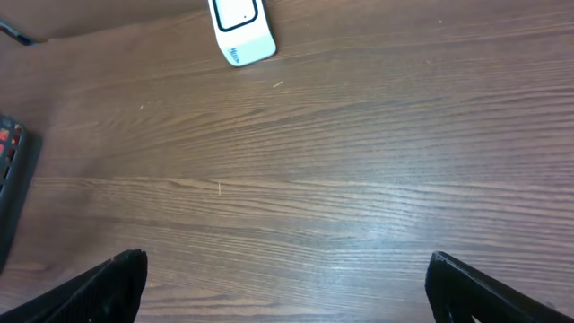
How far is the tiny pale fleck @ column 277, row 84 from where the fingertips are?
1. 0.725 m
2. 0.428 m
2. 0.428 m
